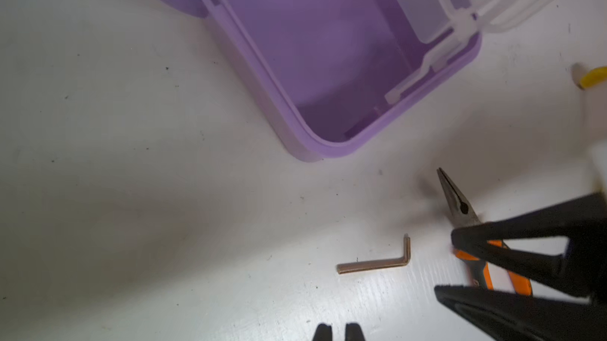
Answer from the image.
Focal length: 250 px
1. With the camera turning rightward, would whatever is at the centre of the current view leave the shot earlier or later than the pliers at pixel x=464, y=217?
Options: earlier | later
earlier
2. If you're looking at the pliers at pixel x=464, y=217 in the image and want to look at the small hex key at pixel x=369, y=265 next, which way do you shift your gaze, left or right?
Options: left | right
left
